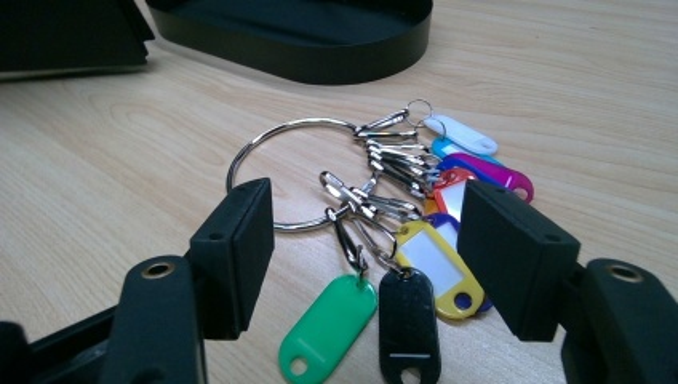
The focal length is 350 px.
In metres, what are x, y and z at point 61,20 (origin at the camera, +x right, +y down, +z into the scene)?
(-0.205, -0.129, 0.256)

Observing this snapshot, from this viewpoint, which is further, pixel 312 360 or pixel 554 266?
pixel 312 360

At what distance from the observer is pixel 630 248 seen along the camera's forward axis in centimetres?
15.2

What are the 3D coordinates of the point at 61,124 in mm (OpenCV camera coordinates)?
(-197, -49, 246)

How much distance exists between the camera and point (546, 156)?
0.640ft

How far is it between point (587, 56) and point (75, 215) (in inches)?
14.31

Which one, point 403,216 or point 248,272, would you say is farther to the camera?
point 403,216

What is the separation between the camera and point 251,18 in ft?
1.153

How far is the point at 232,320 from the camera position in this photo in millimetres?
73

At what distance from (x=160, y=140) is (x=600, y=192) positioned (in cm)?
25.6

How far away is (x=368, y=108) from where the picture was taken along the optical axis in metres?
0.235

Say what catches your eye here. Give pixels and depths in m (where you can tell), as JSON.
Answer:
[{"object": "green tag", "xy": [328, 325], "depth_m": 0.132}, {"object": "steel key ring", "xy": [272, 151]}, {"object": "black tag", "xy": [408, 325], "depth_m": 0.129}]

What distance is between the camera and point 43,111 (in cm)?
25.8

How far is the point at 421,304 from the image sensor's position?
5.25 inches

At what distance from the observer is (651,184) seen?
17.6cm

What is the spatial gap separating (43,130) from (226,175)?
0.152 meters

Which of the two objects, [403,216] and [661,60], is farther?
[661,60]

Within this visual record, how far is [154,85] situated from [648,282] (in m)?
0.309
